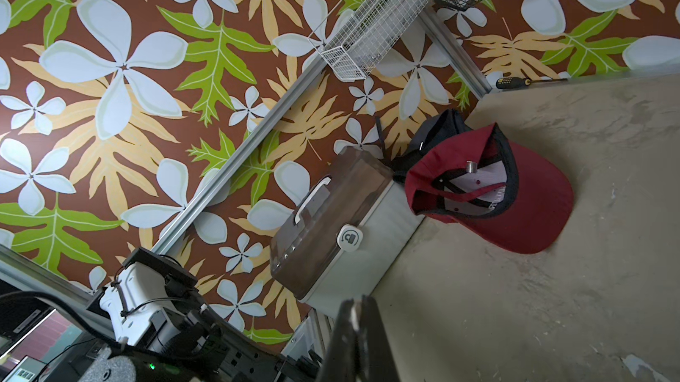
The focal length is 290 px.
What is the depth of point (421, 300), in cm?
53.1
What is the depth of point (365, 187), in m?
0.616
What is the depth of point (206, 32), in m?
0.651
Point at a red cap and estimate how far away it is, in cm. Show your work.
Pixel: (512, 201)
Endpoints: (474, 231), (509, 142)
Size in pixels = √((509 - 474)² + (231 - 142)²) = 96 px
Actual size ≈ 16.1 cm
Distance = focal length · actual size / size in pixels = 290 · 16.1 / 96 = 48.6 cm
